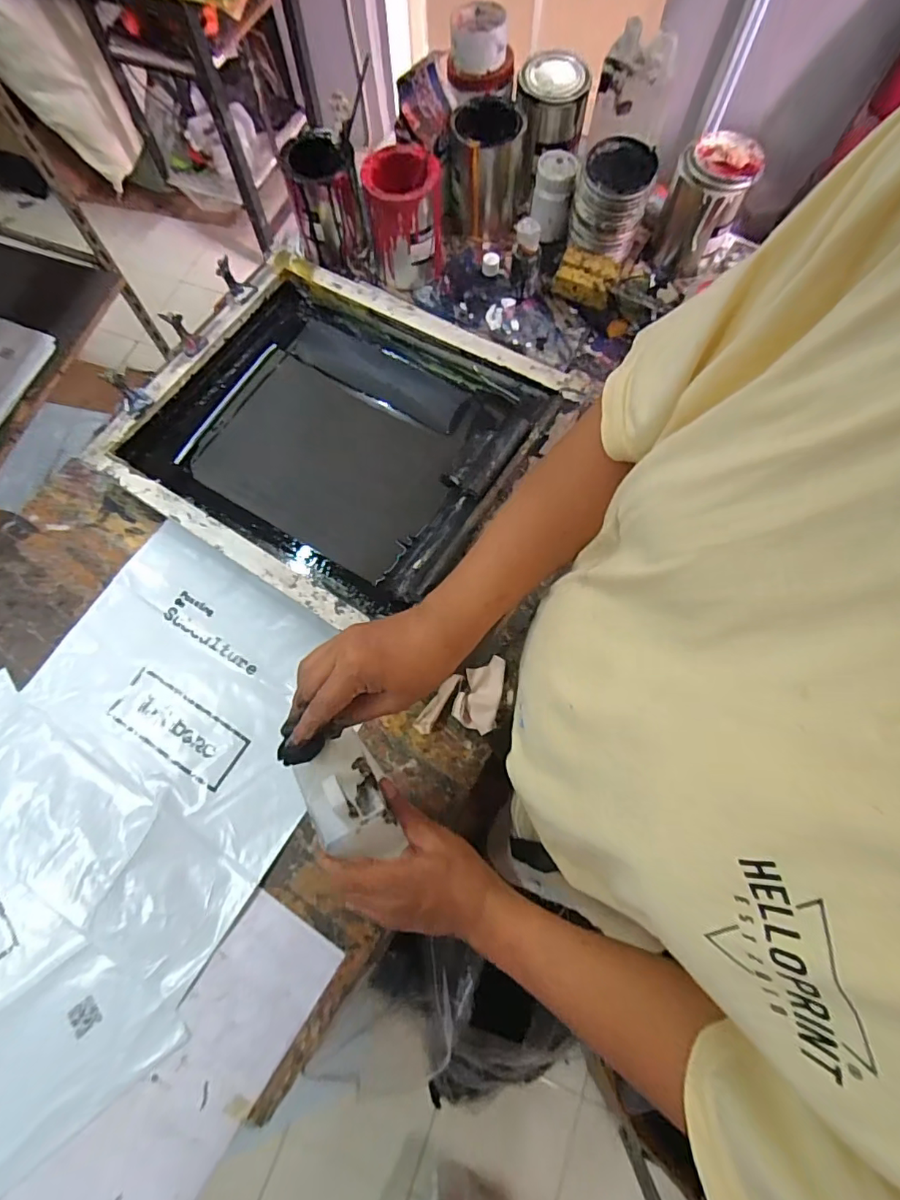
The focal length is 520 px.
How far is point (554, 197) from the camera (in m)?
0.796
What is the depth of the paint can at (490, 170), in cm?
81.4
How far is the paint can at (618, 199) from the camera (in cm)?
77.9
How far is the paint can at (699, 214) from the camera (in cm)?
78.9
